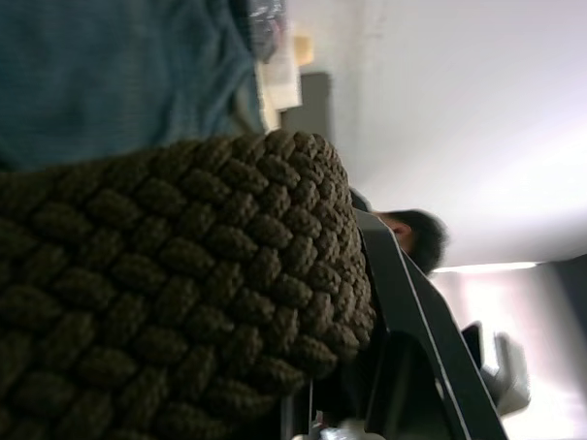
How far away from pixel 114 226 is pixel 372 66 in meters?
0.876

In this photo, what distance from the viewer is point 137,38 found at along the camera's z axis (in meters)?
0.194

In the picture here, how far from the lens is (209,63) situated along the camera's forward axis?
0.288m

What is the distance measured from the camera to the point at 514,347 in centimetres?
22.2

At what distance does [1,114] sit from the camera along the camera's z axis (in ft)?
0.382

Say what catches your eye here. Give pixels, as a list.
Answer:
- braided belt (158,305)

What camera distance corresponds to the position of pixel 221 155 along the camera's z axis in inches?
2.37

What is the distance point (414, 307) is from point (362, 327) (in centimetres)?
1.1

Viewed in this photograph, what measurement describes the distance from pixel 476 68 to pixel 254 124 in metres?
0.726

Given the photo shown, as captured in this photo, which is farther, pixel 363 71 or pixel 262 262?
pixel 363 71

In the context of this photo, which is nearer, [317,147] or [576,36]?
[317,147]

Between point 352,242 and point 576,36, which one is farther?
point 576,36

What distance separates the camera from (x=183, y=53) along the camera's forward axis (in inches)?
9.88

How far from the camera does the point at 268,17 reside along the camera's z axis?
451mm

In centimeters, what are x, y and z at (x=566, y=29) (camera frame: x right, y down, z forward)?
(58.5, -40.9, 80.9)

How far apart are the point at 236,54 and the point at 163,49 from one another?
0.123m

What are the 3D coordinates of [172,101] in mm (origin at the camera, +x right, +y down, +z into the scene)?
(-74, -72, 230)

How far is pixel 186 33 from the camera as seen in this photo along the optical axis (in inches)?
10.10
